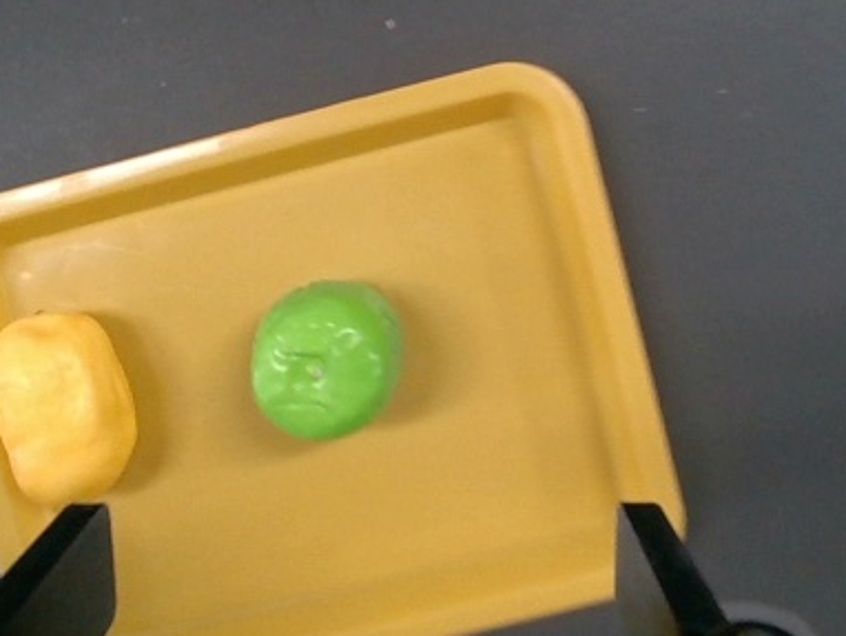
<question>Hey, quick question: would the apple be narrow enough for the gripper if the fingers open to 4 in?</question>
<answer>yes</answer>
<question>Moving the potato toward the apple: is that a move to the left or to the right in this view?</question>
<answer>right</answer>
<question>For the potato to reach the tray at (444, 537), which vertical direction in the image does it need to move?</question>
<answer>down</answer>
